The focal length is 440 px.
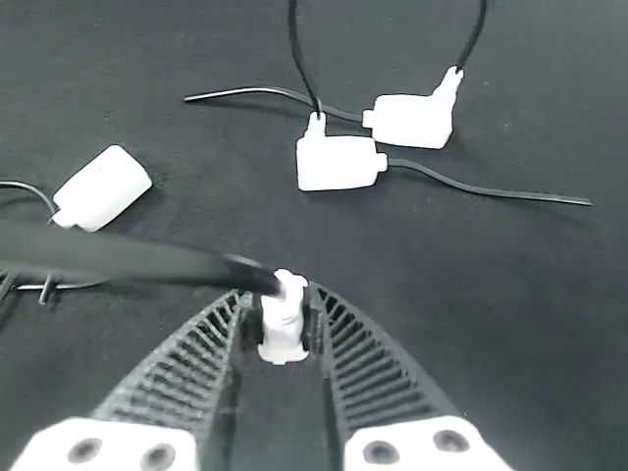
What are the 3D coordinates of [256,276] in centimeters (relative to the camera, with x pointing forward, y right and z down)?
(9.5, -1.1, 1.0)

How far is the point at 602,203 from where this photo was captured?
27.6cm

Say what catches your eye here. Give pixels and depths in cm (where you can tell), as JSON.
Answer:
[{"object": "small white plug", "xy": [282, 328], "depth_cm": 12.2}, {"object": "stiff black cable", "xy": [119, 256]}]

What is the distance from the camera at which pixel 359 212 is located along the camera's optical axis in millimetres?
273

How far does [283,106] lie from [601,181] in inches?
8.21

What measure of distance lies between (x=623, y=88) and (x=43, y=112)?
39.4cm

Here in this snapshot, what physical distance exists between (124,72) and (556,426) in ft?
1.116

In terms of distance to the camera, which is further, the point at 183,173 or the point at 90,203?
the point at 183,173

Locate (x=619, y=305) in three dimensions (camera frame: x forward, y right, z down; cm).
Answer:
(25.3, 17.7, 4.4)

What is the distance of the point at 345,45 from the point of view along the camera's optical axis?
1.046ft

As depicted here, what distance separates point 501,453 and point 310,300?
0.169m

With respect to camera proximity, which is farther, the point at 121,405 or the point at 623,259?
the point at 623,259

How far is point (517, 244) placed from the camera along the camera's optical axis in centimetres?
26.6

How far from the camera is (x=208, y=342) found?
10.1cm

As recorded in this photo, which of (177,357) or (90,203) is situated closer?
(177,357)

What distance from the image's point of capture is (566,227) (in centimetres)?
27.0

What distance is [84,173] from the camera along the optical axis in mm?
259

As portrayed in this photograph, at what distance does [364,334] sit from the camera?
10.6 cm
